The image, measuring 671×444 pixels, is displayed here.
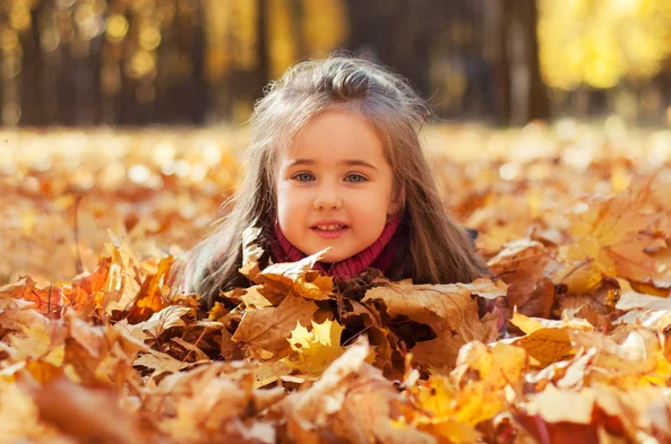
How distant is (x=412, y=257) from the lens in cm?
227

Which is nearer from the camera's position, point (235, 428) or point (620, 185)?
point (235, 428)

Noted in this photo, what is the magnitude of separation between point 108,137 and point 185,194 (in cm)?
816

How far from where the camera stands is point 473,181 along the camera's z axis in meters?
5.31

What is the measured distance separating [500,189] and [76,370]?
152 inches

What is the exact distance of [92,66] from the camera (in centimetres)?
2734

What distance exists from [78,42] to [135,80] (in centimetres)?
721

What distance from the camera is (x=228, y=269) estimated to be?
2.21 m

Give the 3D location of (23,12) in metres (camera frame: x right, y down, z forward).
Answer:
(-10.11, -6.78, 25.15)

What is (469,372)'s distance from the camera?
55.9 inches

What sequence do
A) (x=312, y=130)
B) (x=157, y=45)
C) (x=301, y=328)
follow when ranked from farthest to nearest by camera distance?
(x=157, y=45) → (x=312, y=130) → (x=301, y=328)

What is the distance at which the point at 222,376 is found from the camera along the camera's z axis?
1350 millimetres

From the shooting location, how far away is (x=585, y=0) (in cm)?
2645

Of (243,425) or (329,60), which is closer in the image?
(243,425)

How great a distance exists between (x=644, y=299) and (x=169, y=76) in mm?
32035

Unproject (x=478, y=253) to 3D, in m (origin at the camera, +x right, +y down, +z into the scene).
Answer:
(0.50, 0.11, 2.74)

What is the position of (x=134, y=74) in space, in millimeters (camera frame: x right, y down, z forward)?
(-8996, -6620, 34699)

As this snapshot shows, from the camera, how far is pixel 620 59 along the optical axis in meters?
30.7

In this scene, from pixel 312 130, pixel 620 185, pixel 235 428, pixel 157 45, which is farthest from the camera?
pixel 157 45

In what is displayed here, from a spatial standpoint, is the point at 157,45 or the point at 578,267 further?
the point at 157,45

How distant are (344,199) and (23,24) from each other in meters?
26.5

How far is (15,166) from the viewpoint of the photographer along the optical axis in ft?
19.7

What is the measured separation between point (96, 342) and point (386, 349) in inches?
30.3
